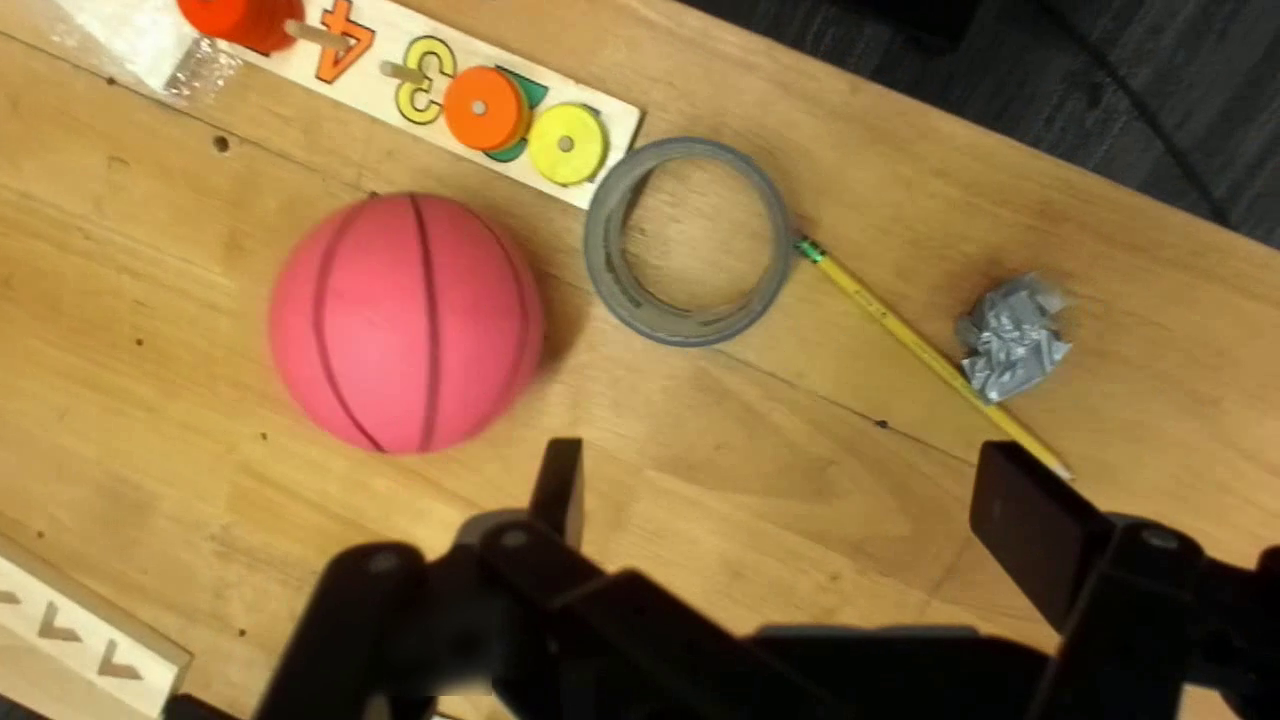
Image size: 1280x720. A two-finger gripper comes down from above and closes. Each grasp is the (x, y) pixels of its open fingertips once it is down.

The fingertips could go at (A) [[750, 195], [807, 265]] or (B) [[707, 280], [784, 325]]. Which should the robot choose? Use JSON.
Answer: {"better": "B", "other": "finger_hits_object"}

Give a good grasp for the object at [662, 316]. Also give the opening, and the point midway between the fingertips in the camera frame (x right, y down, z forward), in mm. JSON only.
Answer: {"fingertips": [[610, 147], [657, 199]], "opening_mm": 32, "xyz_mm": [-4, -89, 343]}

